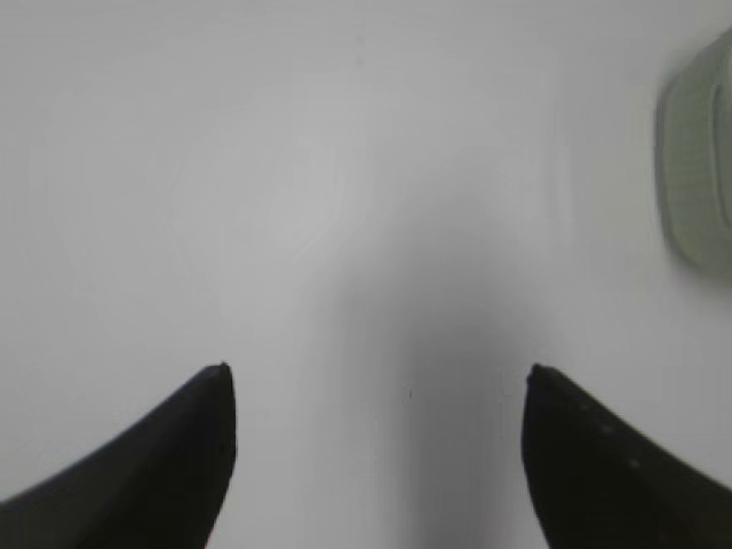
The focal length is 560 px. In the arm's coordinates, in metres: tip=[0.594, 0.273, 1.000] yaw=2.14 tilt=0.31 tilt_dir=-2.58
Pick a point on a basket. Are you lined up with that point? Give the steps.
Basket: pixel (695, 173)
Where the gripper would land: (370, 287)
Error right in the image: about 0.185 m
Error up in the image: about 0.069 m
Image right, in the arm's axes = (cos(yaw), sin(yaw)) = (cos(2.14), sin(2.14)) = (-0.539, 0.842)
Image up, in the arm's axes = (-sin(yaw), cos(yaw)) = (-0.842, -0.539)
Move = error right * image right + error up * image up = 0.185 * (-0.539, 0.842) + 0.069 * (-0.842, -0.539) = (-0.158, 0.119) m
New position = tip + move = (0.594, 0.273) + (-0.158, 0.119) = (0.436, 0.392) m
Distance to move = sqrt((-0.158)^2 + 0.119^2) = 0.198 m
Lined up (within 0.02 m)? 0.198 >= 0.02, so no
